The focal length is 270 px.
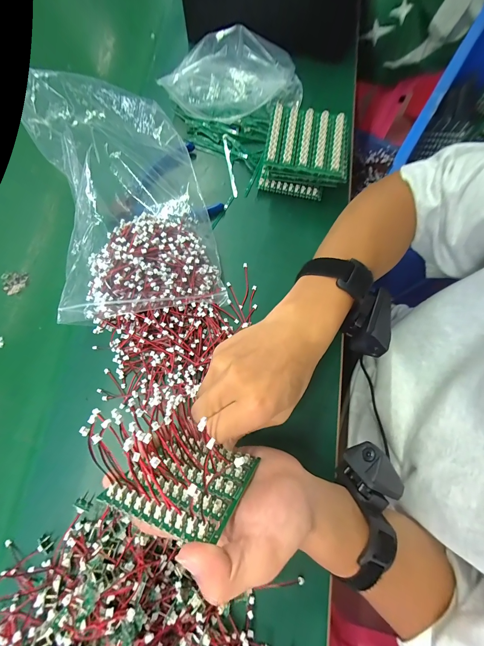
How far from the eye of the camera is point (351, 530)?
205mm

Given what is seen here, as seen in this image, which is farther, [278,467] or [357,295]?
[357,295]

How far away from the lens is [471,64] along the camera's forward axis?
56.5 centimetres

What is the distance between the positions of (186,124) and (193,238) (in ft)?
0.65

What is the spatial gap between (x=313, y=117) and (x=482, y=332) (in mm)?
298

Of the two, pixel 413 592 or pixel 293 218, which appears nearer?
pixel 413 592

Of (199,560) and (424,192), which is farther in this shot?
(424,192)

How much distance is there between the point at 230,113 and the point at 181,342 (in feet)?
1.05

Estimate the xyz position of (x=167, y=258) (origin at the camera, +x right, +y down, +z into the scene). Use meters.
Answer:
(-0.077, -0.066, 0.279)

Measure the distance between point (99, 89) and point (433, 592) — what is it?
524 millimetres

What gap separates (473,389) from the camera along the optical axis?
0.25 meters

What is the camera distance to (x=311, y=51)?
0.56m

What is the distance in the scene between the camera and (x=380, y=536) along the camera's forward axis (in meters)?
0.21

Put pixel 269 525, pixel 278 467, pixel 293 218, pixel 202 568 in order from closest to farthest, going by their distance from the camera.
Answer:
pixel 202 568
pixel 269 525
pixel 278 467
pixel 293 218

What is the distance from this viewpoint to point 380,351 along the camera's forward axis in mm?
247

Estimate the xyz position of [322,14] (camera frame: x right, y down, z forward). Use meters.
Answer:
(0.132, -0.503, 0.443)

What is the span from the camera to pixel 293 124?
1.022 feet

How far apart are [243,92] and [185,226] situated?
0.21 m

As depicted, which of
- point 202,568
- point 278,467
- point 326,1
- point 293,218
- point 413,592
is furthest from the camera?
point 326,1

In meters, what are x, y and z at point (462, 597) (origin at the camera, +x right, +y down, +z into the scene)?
(0.180, 0.224, 0.222)

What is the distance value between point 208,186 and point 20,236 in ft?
1.70

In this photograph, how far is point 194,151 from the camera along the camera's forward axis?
14.34 inches

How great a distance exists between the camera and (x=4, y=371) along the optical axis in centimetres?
76.4
